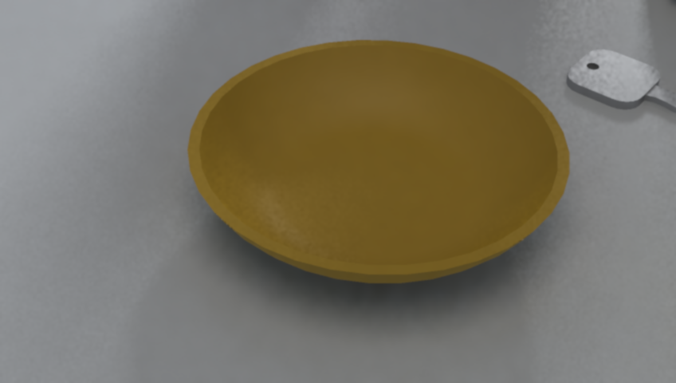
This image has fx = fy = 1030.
Input: So how far away from us is the key at [618, 80] in this picture? Answer in cm. Roughly is fine. Digits only.
Output: 32
Input: Which has the lower depth value, the surface at [391, 357] or the bowl at [379, 159]?
Output: surface at [391, 357]
Input: So how far away from us is the surface at [446, 71] in this picture? Answer in cm. Roughly is fine. Digits only.
Output: 30
Input: Compute the depth of the surface at [520, 195] in camera coordinates. Answer in cm. Roughly is fine. Digits only.
Output: 27
Input: Is the gap between the camera and the surface at [548, 113] smaller than 50 cm?
Output: Yes.
Input: Would the surface at [136, 221] be more than 70 cm from the camera in this shot?
Output: No.
